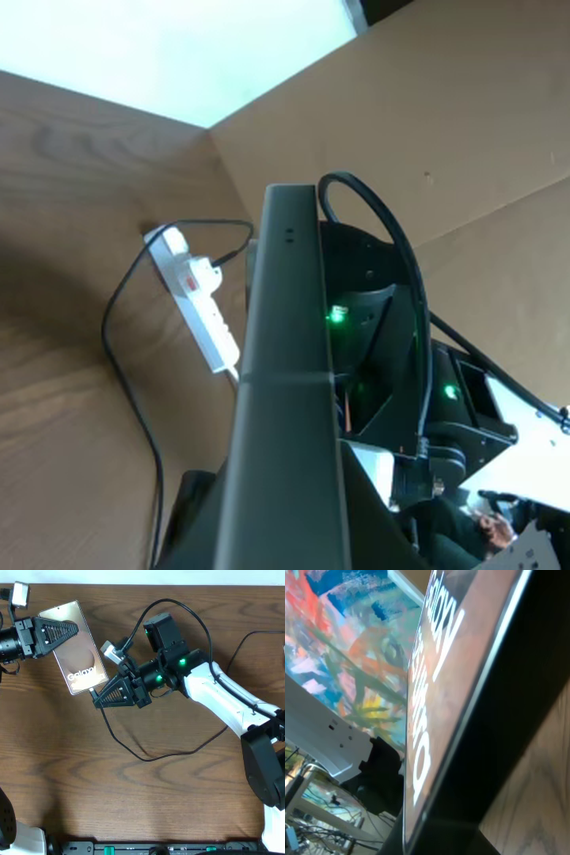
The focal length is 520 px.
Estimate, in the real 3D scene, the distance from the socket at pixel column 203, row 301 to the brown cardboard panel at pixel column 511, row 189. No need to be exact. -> 23 inches
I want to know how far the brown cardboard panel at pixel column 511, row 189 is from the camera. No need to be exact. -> 36 inches
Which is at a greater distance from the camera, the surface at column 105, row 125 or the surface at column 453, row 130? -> the surface at column 453, row 130
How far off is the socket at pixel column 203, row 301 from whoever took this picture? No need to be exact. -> 28 inches
